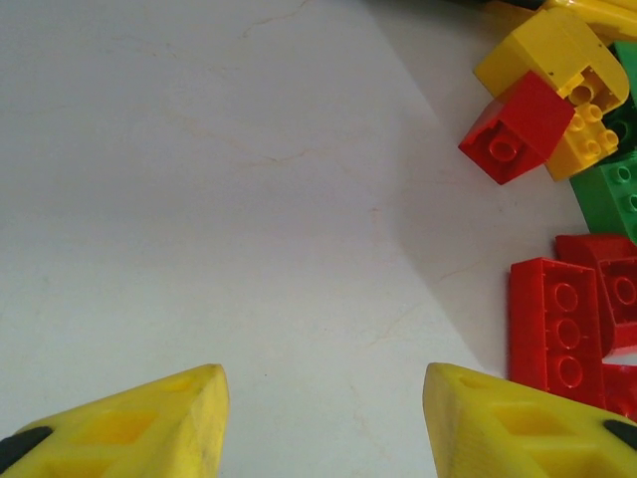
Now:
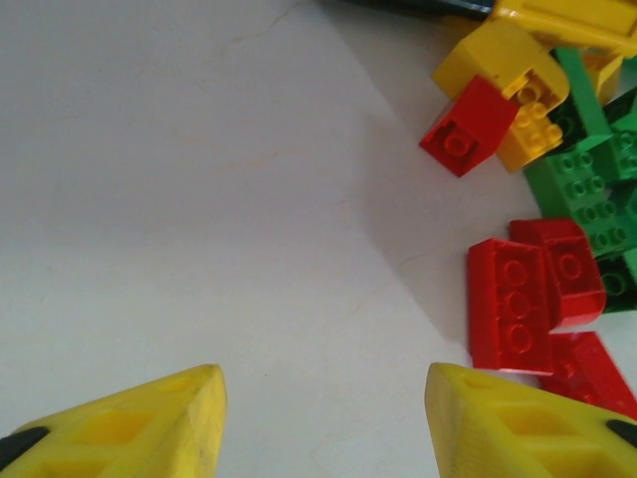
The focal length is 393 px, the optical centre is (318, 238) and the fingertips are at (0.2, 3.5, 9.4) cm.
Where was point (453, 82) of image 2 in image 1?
[499, 78]
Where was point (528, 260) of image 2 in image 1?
[579, 283]
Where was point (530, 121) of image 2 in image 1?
[585, 125]
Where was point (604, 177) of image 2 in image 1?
out of view
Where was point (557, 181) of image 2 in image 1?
[611, 193]
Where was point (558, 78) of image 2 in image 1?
[617, 76]
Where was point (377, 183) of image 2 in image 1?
[413, 190]
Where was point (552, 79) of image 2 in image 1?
[610, 77]
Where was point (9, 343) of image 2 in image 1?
out of view
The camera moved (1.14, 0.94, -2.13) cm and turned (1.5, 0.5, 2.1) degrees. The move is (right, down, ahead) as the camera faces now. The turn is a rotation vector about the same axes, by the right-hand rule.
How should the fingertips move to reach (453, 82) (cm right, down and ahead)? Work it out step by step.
Match in image 1: (499, 78)
Lens distortion: small
With the camera's turn undone = (499, 78) rotated by (-1.5, -0.5, -2.1) degrees = (487, 84)
Shift in x = 487 − 453 = 34 px
Pixels from centre = 487 − 318 = 169 px
Depth = (focal length × move right − pixels from centre × move ahead) / shift = (393 × 1.14 − 169 × (-2.13)) / 34 = (448.02 − (-359.97)) / 34 = 807.99 / 34 = 23.8 cm
Right of the camera = (x − centre x) × depth / focal length = (453 − 318) × 23.8 / 393 = 8.2 cm
Down from the camera = (y − centre y) × depth / focal length = (82 − 238) × 23.8 / 393 = -9.4 cm
Offset = (right, down, depth) − fingertips = (8.2, -9.4, 23.8) − (0.2, 3.5, 9.4) = (8.0, -12.9, 14.4) cm
Would closing now pinch that exact spot? no
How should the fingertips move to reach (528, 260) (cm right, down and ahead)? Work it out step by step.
Match in image 1: (579, 283)
Lens distortion: small
With the camera's turn undone = (579, 283) rotated by (-1.5, -0.5, -2.1) degrees = (577, 284)
Shift in x = 577 − 528 = 49 px
Pixels from centre = 577 − 318 = 259 px
Depth = (focal length × move right − pixels from centre × move ahead) / shift = (393 × 1.14 − 259 × (-2.13)) / 49 = (448.02 − (-551.67)) / 49 = 999.69 / 49 = 20.4 cm
Right of the camera = (x − centre x) × depth / focal length = (528 − 318) × 20.4 / 393 = 10.9 cm
Down from the camera = (y − centre y) × depth / focal length = (260 − 238) × 20.4 / 393 = 1.1 cm
Offset = (right, down, depth) − fingertips = (10.9, 1.1, 20.4) − (0.2, 3.5, 9.4) = (10.7, -2.4, 11.0) cm
Would closing now pinch that exact spot? no
